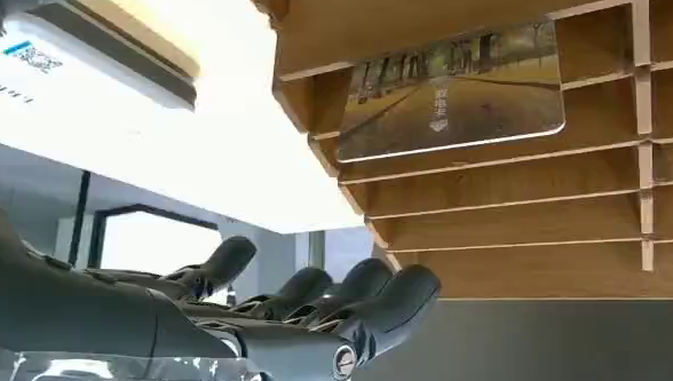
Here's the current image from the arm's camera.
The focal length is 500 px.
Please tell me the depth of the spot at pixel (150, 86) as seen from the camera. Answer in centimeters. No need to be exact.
27 cm
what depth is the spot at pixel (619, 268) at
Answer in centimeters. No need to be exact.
19 cm
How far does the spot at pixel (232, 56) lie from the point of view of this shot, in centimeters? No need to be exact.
28 cm
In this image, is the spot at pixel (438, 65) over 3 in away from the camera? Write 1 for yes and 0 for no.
1
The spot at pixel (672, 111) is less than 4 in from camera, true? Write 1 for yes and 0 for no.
0
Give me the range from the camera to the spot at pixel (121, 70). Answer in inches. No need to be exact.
10 in
